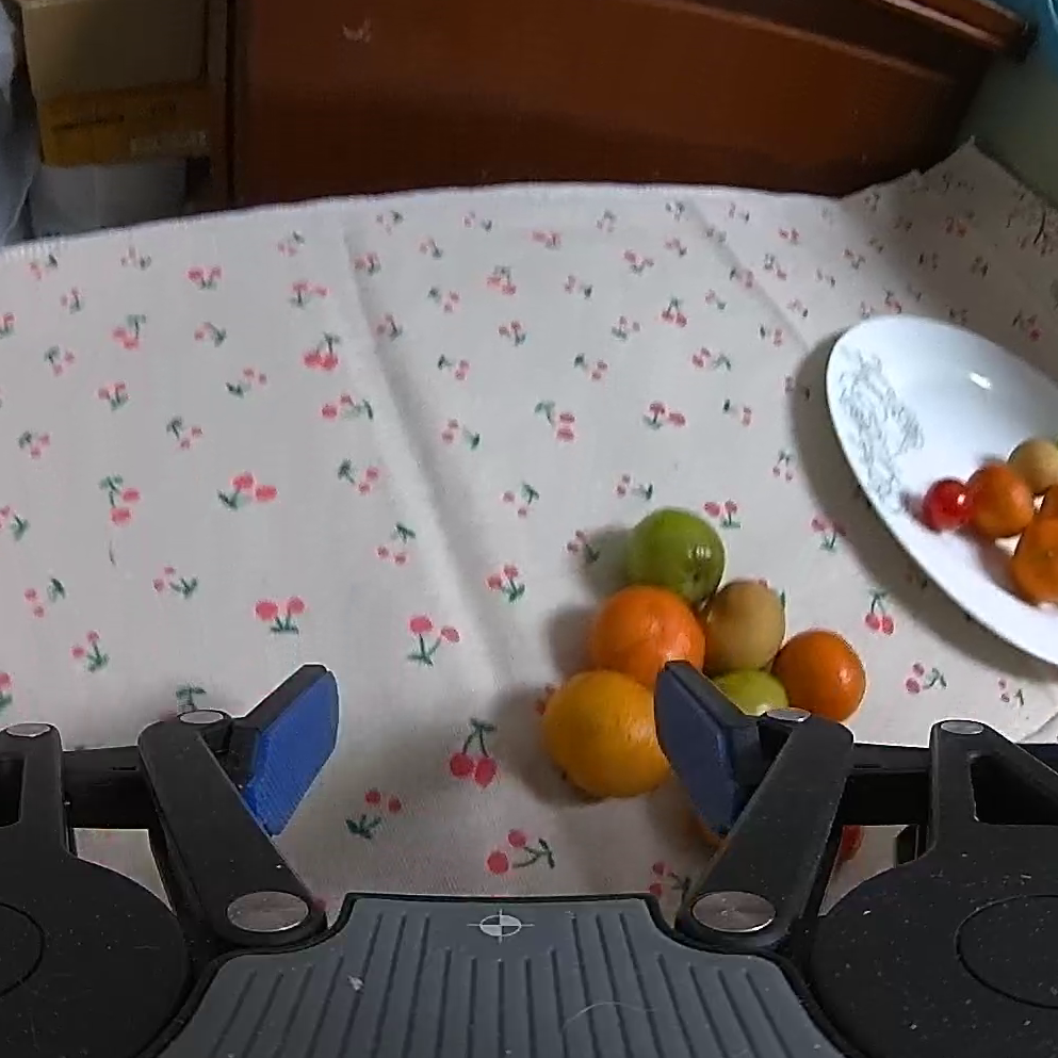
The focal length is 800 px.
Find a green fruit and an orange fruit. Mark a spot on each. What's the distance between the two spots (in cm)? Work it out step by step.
Green fruit: at (674, 552), depth ≈ 22.8 cm
Orange fruit: at (646, 629), depth ≈ 21.0 cm
Gap in the image plane ≈ 2.2 cm
Depth gap = 22.8 - 21.0 = 1.8 cm
Total distance = √(gap in the image plane² + depth gap²) = √(2.2² + 1.8²) = 2.8 cm
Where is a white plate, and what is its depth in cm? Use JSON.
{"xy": [924, 403], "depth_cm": 33.7}
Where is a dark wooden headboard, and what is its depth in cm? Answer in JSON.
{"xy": [421, 18], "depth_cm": 34.1}
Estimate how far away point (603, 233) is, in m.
0.371
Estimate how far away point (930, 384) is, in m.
0.347
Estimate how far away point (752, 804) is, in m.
0.079
